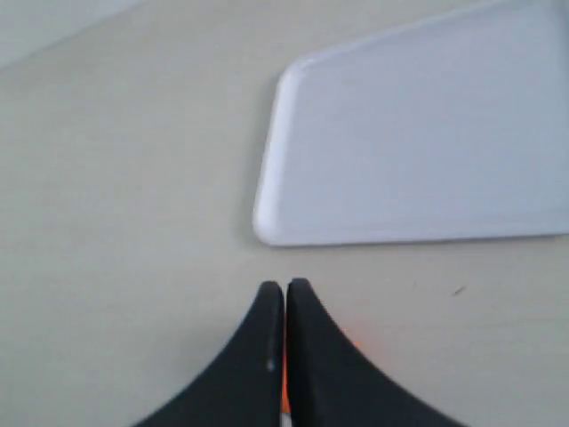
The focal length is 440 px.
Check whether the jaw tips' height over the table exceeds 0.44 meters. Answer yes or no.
No.
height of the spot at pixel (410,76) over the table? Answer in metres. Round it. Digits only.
0.00
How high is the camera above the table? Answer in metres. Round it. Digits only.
0.29
